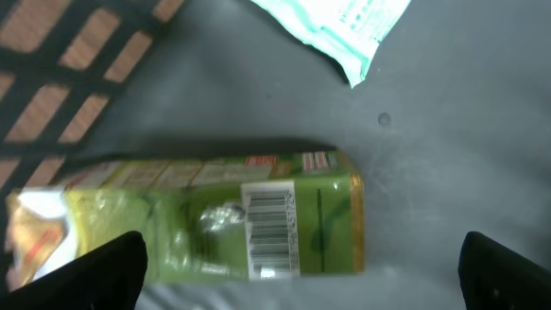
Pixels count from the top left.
From the wrist camera view, how far is the barcode at (268,197) from the fingertips in centimeters? 2.4 centimeters
